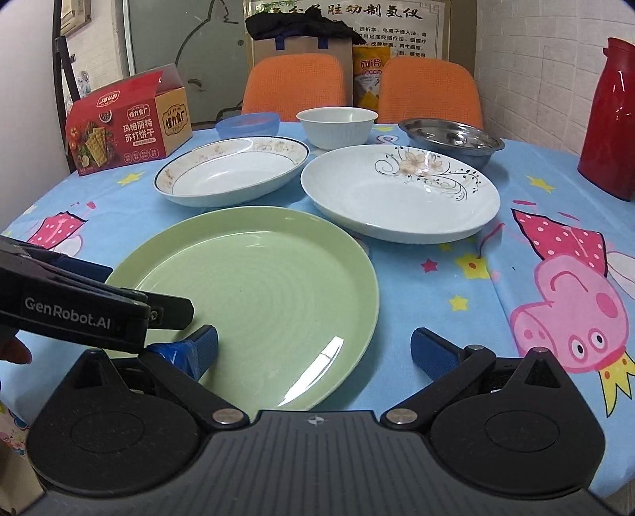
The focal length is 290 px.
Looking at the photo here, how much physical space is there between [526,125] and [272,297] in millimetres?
1020

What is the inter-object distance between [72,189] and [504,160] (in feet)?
2.428

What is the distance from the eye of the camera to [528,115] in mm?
713

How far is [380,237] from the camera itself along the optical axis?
0.649 feet

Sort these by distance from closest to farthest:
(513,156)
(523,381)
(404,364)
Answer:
(523,381) < (404,364) < (513,156)

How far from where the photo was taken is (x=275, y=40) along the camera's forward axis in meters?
0.989

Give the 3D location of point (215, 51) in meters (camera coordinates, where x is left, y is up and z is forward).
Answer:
(0.540, 1.088, 1.216)

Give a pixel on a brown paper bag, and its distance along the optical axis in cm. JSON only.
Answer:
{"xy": [302, 46], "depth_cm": 100.1}

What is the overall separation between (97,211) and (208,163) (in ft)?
0.538

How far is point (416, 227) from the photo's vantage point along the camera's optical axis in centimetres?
23.7

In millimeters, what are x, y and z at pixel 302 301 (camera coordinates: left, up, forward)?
(10, -26, 178)

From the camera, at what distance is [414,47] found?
3.549ft

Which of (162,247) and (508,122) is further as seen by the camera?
(508,122)

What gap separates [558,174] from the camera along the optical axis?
361 millimetres

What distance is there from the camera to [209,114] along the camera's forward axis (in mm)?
1447

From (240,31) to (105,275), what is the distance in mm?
1524

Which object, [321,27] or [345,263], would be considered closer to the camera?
[345,263]

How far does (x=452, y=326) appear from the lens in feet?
0.525
